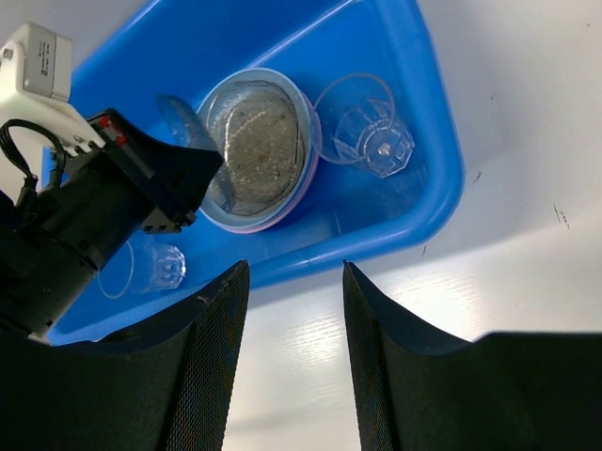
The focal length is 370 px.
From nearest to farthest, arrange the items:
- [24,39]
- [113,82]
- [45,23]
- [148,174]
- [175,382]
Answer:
[175,382] < [24,39] < [148,174] < [45,23] < [113,82]

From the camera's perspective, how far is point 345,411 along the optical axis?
379mm

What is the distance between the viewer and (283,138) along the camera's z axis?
0.43m

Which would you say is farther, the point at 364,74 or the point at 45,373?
the point at 364,74

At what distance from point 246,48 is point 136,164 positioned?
310 mm

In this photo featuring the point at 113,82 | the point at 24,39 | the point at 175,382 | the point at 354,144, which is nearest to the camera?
the point at 175,382

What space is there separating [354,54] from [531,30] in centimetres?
18.2

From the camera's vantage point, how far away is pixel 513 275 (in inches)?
12.61

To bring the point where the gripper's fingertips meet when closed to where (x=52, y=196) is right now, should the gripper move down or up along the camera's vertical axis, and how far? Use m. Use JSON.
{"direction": "up", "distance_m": 0.035}

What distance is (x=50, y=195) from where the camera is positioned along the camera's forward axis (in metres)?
0.23

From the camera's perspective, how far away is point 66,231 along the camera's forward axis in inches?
8.75

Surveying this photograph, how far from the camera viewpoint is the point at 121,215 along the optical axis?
25.4 cm

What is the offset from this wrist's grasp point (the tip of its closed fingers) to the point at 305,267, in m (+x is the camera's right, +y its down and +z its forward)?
(0.003, 0.013, 0.119)

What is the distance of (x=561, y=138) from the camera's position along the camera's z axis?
317 millimetres

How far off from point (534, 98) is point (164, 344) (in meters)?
0.38

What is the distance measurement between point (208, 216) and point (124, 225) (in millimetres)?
214

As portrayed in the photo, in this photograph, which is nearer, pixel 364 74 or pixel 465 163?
pixel 465 163

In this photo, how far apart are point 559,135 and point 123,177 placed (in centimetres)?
35.6

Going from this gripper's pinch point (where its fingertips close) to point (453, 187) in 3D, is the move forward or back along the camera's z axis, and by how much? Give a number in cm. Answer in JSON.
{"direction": "forward", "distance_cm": 7.3}

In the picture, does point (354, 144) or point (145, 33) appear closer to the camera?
point (354, 144)

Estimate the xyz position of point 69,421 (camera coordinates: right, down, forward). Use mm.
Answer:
(-30, 24, 45)

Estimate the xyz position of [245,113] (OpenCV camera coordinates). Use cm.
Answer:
(-7.9, -13.7, 45.9)

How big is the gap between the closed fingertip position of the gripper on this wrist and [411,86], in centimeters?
16.3

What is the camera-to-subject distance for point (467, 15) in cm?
37.6

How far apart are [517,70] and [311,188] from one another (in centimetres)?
23.9

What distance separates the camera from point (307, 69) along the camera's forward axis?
0.47m

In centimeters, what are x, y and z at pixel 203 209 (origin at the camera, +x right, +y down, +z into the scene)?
(-13.8, -1.8, 48.0)
